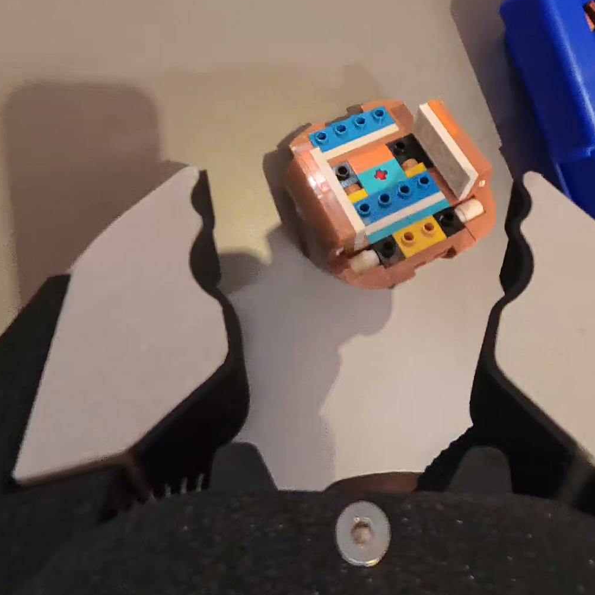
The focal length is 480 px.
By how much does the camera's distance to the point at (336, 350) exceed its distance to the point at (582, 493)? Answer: by 140 mm
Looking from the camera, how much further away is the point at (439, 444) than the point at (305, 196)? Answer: About 65 mm.
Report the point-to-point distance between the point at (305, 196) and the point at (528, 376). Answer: 103 mm
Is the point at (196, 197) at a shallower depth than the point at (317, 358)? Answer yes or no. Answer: yes
